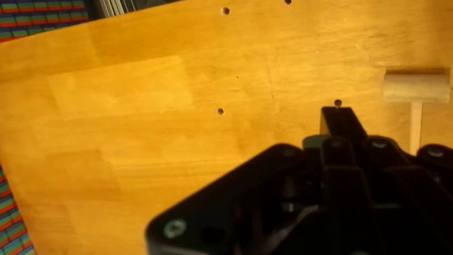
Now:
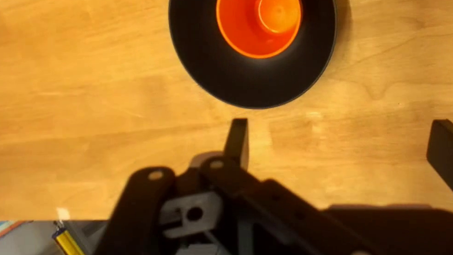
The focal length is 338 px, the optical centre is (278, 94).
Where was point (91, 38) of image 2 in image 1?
hidden
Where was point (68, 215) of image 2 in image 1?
out of view
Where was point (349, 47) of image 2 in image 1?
out of view
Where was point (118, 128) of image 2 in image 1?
out of view
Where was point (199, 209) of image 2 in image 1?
on the gripper
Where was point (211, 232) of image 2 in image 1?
on the gripper
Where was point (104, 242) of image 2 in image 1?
on the gripper
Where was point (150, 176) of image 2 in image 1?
on the gripper
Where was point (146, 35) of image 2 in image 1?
hidden
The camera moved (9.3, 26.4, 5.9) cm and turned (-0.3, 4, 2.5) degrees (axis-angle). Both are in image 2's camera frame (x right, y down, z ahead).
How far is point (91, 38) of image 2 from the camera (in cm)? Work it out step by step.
Same point in image 1: hidden, so can't triangulate
Estimated depth ~ 45.1 cm
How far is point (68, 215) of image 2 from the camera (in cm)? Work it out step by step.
Same point in image 1: out of view, so can't triangulate
Estimated depth ~ 56.6 cm
